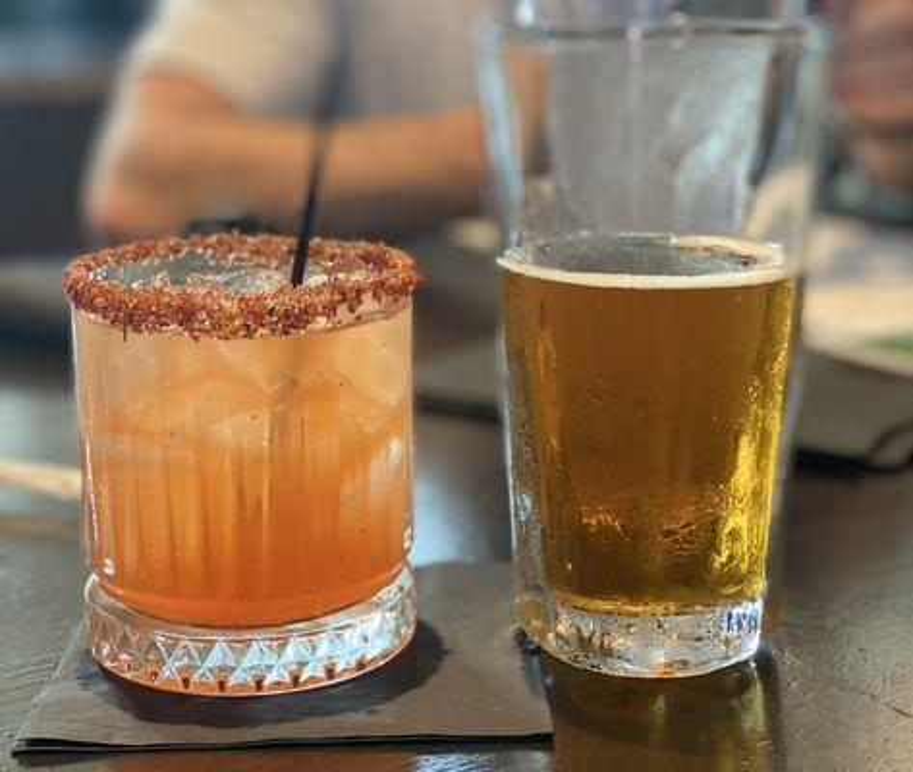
true width of the amber beer near (643, 423) ... 6.7 centimetres.
the orange cocktail near (248, 456) est. width ... 8.1 centimetres.
true length of the amber beer near (643, 423) ... 9.9 centimetres.
the chili salt rim near (230, 303) length ... 8.4 centimetres.
